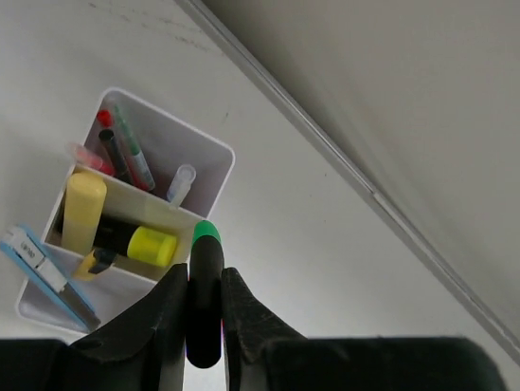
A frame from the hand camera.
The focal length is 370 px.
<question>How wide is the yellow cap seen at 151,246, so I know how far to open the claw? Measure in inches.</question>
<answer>Around 1.3 inches across.</answer>
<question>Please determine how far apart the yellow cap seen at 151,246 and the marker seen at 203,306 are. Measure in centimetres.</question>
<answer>Around 16.2 centimetres.</answer>
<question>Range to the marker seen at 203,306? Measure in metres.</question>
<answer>Somewhere near 0.120 metres.</answer>
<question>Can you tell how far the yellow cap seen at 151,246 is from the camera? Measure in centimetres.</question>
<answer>27.5 centimetres or so.</answer>
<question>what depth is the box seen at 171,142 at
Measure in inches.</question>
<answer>It's 9.9 inches away.</answer>
